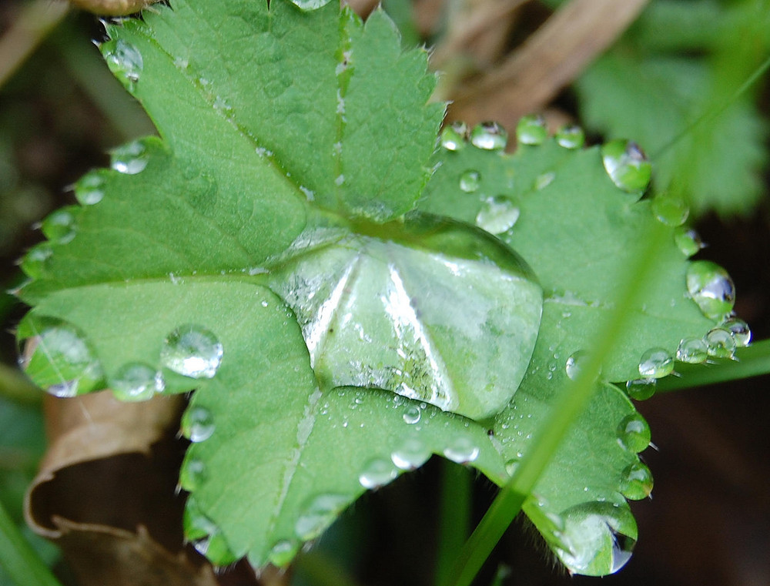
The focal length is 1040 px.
Okay, and how long is the transparent water bead at (x=413, y=311), in mm? Roughly is fine. Format: JSON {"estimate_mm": 17}
Camera-to-transparent water bead at (x=413, y=311) range, in mm? Roughly is fine. Format: JSON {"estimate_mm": 63}
